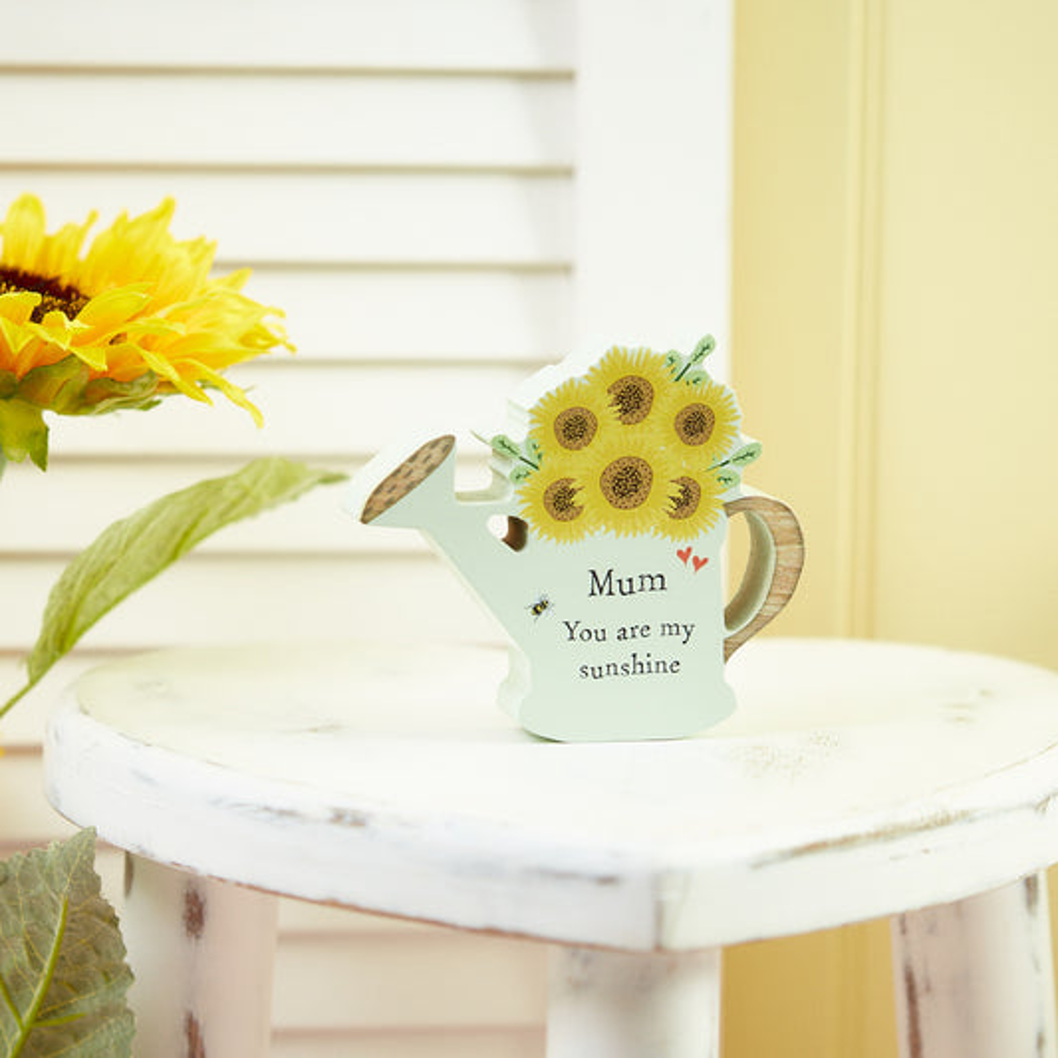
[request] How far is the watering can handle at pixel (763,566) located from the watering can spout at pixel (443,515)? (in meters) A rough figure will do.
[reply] 0.09 meters
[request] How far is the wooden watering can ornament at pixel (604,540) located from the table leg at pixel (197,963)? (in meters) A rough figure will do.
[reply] 0.17 meters
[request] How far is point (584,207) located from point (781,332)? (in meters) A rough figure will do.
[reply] 0.10 meters
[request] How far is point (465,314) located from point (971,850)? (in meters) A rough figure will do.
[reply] 0.32 meters
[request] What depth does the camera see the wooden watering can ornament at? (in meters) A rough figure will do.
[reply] 0.49 meters
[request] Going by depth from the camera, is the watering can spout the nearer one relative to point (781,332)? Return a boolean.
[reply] True
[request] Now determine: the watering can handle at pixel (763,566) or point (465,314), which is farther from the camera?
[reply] Point (465,314)
